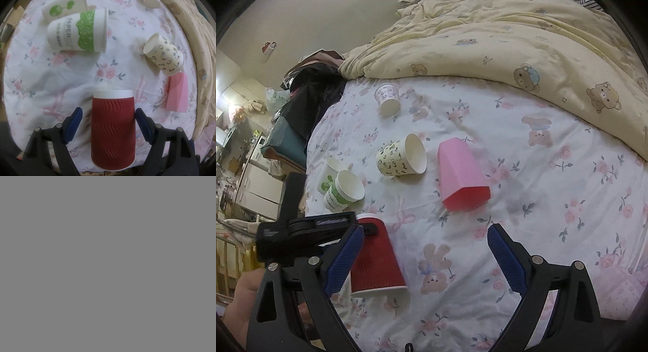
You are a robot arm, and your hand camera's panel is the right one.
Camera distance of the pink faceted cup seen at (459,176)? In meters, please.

Around 0.197 meters.

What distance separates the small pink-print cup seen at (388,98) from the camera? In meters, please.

Somewhere near 0.377 meters.

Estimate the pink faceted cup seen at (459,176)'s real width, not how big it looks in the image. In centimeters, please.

Looks like 5.7 centimeters.

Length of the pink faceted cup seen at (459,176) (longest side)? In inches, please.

I'd put the pink faceted cup seen at (459,176) at 4.3 inches.

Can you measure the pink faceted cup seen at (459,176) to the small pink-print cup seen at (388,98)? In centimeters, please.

The distance is about 30.0 centimeters.

